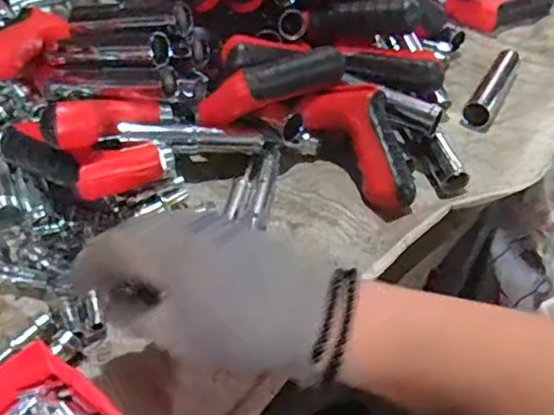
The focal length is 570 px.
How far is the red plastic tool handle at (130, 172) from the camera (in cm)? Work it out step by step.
Opposite edges: (74, 185), (174, 160)
Actual span ~ 8.3 cm
Span in the image = sqrt((174 - 74)**2 + (185 - 160)**2) = 103 px
Depth = focal length * actual span / span in the image = 570 * 8.3 / 103 = 45.9 cm
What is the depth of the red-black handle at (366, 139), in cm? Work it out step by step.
Opposite edges: (338, 86), (380, 210)
Actual span ~ 11.4 cm
Span in the image = sqrt((380 - 338)**2 + (210 - 86)**2) = 131 px
Depth = focal length * actual span / span in the image = 570 * 11.4 / 131 = 49.6 cm
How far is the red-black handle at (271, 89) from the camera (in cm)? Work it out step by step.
Opposite edges: (196, 110), (343, 57)
Actual span ~ 13.5 cm
Span in the image = sqrt((343 - 196)**2 + (110 - 57)**2) = 156 px
Depth = focal length * actual span / span in the image = 570 * 13.5 / 156 = 49.3 cm
